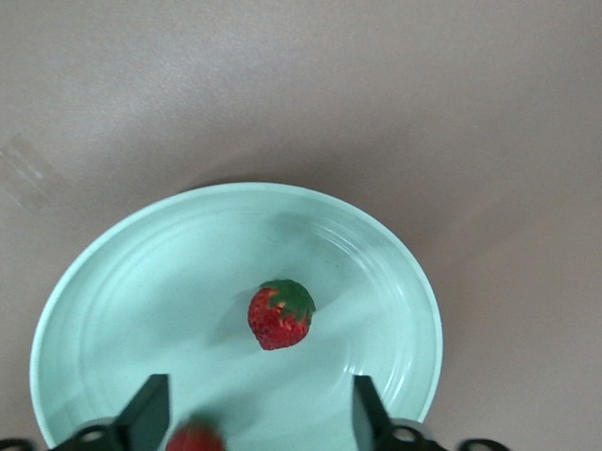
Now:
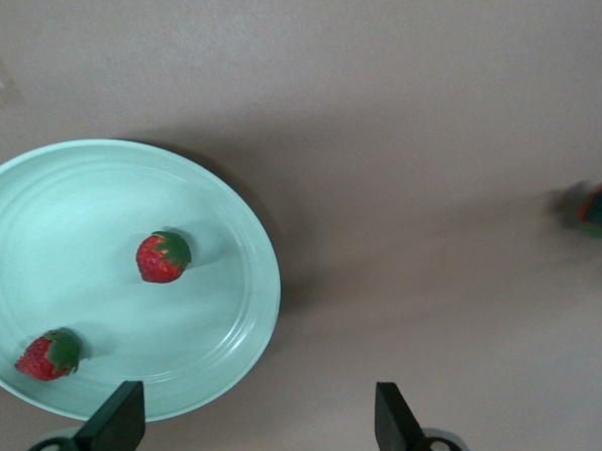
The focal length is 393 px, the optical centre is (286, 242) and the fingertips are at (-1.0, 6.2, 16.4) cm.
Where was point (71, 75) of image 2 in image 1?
[110, 134]
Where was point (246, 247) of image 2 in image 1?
[373, 267]
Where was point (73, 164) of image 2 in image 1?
[145, 239]
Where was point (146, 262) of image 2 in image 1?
[263, 325]
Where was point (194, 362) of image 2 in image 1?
[349, 424]
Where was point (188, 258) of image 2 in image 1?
[311, 305]
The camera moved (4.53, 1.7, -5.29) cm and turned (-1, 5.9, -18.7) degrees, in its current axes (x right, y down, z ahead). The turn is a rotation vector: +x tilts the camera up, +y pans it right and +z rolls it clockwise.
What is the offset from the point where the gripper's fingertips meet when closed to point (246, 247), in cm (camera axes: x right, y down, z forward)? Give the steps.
In image 1: (373, 267)
Lens distortion: small
With the camera's turn undone = (373, 267) rotated by (1, -5.9, 18.7) degrees = (321, 280)
Disparity in x = 321 − 246 = 75 px
Pixels from centre = 321 − 286 = 35 px
Depth = (focal length × move right − pixels from centre × move ahead) ÷ disparity = (393 × 4.53 − 35 × (-5.29)) ÷ 75 = (1780.29 − (-185.15)) ÷ 75 = 1965.44 ÷ 75 = 26.2 cm
Right of the camera = (x − centre x) × depth ÷ focal length = (246 − 286) × 26.2 ÷ 393 = -2.7 cm
Down from the camera = (y − centre y) × depth ÷ focal length = (247 − 242) × 26.2 ÷ 393 = 0.3 cm
Offset = (right, down, depth) − fingertips = (-2.7, 0.3, 26.2) − (-1.0, 6.2, 16.4) = (-1.7, -5.9, 9.8) cm
Would closing now pinch that exact spot? no
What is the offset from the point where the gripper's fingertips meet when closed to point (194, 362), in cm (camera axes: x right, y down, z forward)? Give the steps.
In image 1: (349, 424)
Lens distortion: small
With the camera's turn undone = (349, 424) rotated by (1, -5.9, 18.7) degrees = (249, 419)
Disparity in y = 419 − 362 = 57 px
Pixels from centre = 419 − 242 = 177 px
Depth = (focal length × move down − pixels from centre × move ahead) ÷ disparity = (393 × 1.7 − 177 × (-5.29)) ÷ 57 = (668.1 − (-936.33)) ÷ 57 = 1604.43 ÷ 57 = 28.1 cm
Right of the camera = (x − centre x) × depth ÷ focal length = (194 − 286) × 28.1 ÷ 393 = -6.6 cm
Down from the camera = (y − centre y) × depth ÷ focal length = (362 − 242) × 28.1 ÷ 393 = 8.6 cm
Offset = (right, down, depth) − fingertips = (-6.6, 8.6, 28.1) − (-1.0, 6.2, 16.4) = (-5.6, 2.4, 11.7) cm
Would closing now pinch that exact spot? no
